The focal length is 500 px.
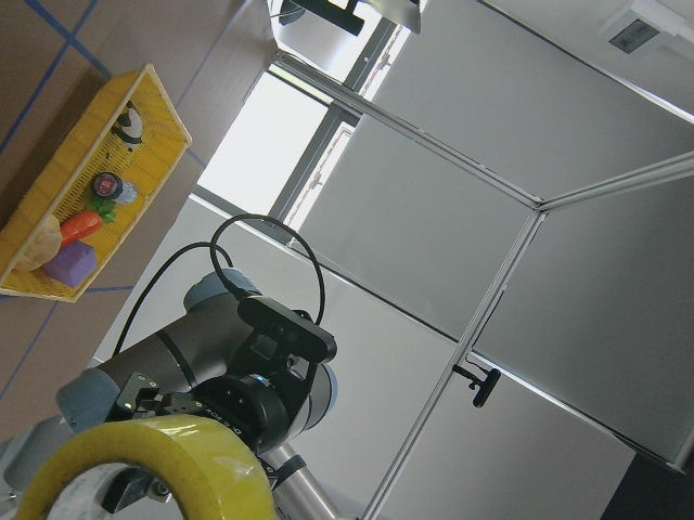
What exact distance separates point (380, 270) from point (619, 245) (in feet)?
4.401

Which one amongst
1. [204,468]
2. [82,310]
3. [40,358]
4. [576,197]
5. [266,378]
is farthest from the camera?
[576,197]

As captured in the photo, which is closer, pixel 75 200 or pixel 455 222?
pixel 75 200

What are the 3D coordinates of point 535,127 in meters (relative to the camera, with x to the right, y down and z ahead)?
(1.053, -0.757, 2.820)

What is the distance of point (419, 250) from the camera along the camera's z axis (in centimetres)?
281.2

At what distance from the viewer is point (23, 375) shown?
1.059m

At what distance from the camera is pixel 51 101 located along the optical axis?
0.684 meters

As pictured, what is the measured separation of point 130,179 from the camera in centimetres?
97.7

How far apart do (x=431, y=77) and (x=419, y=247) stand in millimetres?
964

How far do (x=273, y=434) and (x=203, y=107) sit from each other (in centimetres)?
97.6

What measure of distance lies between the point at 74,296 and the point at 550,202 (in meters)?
1.185

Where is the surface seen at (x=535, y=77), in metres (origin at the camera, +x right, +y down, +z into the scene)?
(1.057, -1.040, 2.828)

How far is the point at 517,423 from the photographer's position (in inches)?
104.86

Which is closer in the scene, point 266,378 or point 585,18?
point 266,378

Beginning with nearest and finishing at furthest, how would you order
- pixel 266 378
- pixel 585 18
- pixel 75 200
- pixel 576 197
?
pixel 266 378 < pixel 75 200 < pixel 576 197 < pixel 585 18

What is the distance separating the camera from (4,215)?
0.719 meters

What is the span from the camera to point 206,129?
127.7 cm

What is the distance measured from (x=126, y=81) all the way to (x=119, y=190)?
22.2 centimetres

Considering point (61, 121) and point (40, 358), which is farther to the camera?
point (40, 358)

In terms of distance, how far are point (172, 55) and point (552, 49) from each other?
2553mm

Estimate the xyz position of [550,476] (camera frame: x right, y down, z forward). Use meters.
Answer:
(1.072, 1.131, 2.652)

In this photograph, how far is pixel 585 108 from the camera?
282.0cm

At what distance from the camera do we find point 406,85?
2.839 meters
